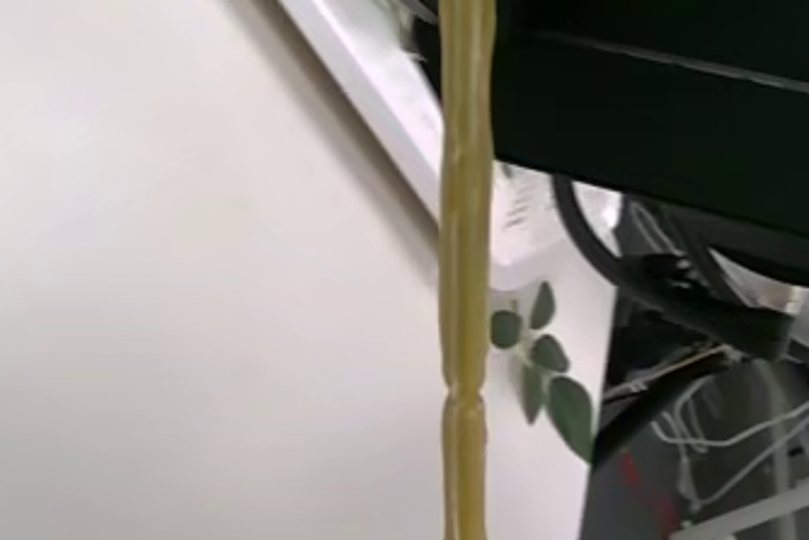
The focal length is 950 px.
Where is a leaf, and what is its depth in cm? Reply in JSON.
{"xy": [572, 410], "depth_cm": 74.1}
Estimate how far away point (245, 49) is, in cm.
59.3
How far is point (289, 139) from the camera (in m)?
0.59
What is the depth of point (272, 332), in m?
0.48
